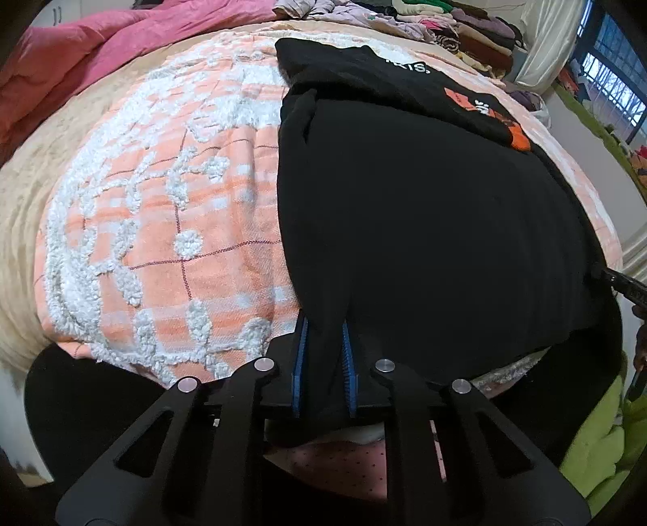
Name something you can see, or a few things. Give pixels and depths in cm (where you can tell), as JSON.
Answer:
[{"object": "orange-and-white blanket", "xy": [161, 225], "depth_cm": 12.3}, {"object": "pink quilt", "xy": [102, 56]}, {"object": "black garment", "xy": [425, 211], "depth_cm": 14.6}, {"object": "green cloth", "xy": [598, 444]}]

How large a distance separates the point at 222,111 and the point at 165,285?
0.476ft

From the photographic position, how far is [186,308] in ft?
0.37

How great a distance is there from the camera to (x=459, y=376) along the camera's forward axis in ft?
0.39

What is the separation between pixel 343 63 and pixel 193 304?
0.27m

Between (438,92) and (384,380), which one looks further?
(438,92)

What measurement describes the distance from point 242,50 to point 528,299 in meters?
0.44

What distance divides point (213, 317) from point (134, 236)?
0.07 m

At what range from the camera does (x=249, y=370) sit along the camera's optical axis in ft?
0.23

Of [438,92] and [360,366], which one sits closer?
[360,366]

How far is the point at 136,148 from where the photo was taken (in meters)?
0.14

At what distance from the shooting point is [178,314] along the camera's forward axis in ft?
0.37

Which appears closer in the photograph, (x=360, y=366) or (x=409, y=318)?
(x=360, y=366)

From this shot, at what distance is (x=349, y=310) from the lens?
11.7 centimetres

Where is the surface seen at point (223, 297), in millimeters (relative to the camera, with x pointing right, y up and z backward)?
(-50, -20, -118)

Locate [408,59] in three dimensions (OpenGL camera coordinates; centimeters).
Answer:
(18.6, 43.1, -39.0)

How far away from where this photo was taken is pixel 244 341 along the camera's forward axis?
114 mm

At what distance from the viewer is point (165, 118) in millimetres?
172
